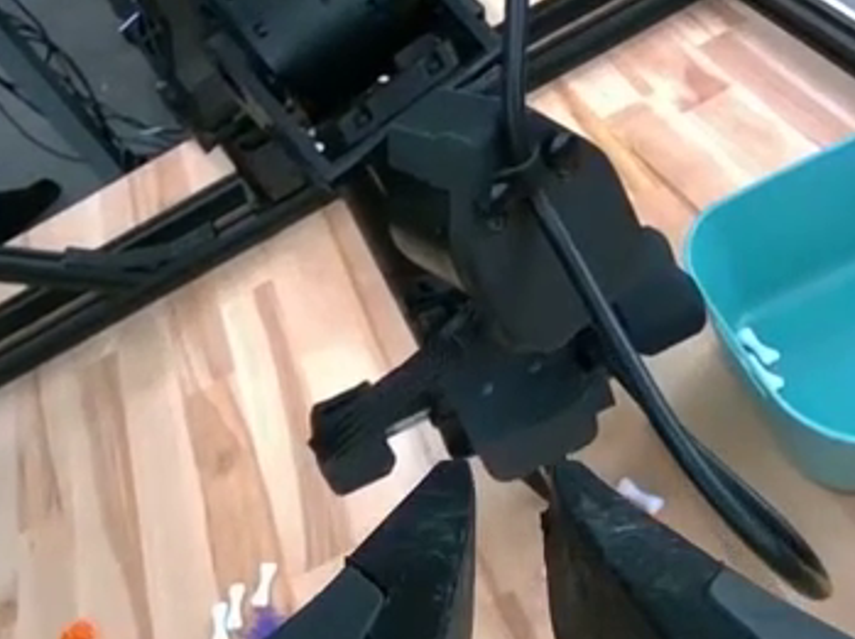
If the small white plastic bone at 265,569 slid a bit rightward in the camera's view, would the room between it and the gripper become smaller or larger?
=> smaller
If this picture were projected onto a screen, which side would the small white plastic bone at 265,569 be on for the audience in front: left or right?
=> left
